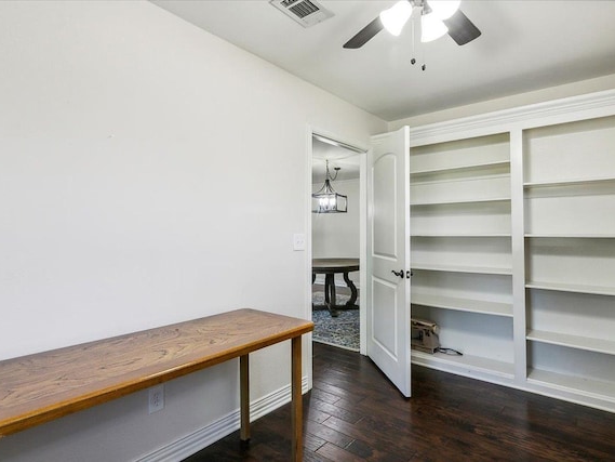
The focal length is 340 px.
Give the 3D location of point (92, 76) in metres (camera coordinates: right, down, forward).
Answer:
(-0.95, -0.68, 1.53)

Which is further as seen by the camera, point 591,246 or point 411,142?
point 411,142

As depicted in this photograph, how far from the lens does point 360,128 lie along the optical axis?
3.20 meters

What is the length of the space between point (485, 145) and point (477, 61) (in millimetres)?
954

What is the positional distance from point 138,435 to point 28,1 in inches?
75.9

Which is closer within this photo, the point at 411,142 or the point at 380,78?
the point at 380,78

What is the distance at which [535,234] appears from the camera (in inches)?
104

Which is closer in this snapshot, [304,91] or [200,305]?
[200,305]

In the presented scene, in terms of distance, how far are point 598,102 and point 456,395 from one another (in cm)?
228

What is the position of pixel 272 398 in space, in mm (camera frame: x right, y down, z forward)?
(-235, 1143, 2349)

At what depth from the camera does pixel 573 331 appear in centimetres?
261

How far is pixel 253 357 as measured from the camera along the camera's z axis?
7.32 ft

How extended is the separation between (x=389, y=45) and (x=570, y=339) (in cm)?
246

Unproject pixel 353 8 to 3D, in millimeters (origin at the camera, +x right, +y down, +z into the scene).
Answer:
(236, -1129, 1737)

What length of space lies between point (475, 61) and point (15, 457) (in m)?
3.16

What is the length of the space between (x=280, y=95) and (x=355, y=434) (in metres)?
2.25

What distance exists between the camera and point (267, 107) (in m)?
2.33

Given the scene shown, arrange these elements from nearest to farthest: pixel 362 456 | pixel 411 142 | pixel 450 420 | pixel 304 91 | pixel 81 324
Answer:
1. pixel 81 324
2. pixel 362 456
3. pixel 450 420
4. pixel 304 91
5. pixel 411 142

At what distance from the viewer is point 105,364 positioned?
1.24 metres

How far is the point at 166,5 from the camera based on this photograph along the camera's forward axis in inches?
68.9

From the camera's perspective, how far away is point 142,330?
1677 mm

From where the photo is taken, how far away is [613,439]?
196 cm

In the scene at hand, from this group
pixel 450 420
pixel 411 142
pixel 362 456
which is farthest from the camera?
pixel 411 142
